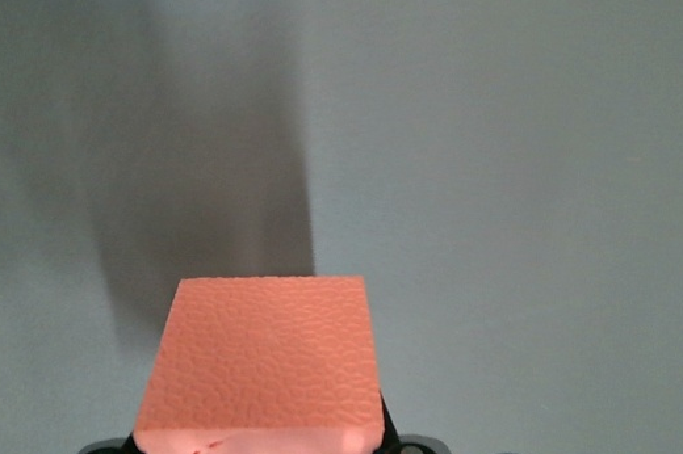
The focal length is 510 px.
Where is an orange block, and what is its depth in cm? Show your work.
Location: (258, 429)
Opposite edges: (141, 406), (380, 406)
Size in pixels = 380 - 141 = 239 px
Real size ≈ 5.8 cm
Depth = focal length · real size / size in pixels = 510 · 5.8 / 239 = 12.4 cm
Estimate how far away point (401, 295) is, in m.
0.23
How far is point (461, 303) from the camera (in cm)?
23.7
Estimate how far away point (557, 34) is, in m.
0.20
